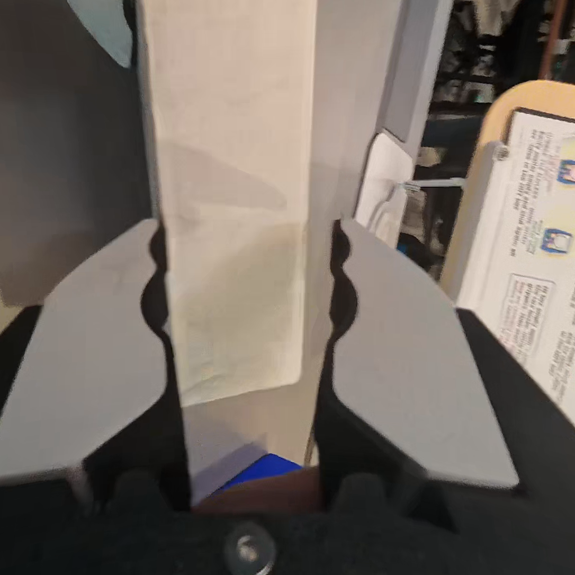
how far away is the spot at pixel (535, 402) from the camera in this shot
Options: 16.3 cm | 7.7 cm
7.7 cm
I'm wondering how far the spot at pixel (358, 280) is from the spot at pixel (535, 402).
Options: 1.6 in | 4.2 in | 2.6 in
1.6 in
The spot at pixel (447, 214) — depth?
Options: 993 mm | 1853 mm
1853 mm
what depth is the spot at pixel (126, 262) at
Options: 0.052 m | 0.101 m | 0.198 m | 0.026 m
0.101 m
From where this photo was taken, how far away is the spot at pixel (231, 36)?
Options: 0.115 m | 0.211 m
0.115 m
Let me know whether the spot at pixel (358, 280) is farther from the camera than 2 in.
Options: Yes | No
Yes
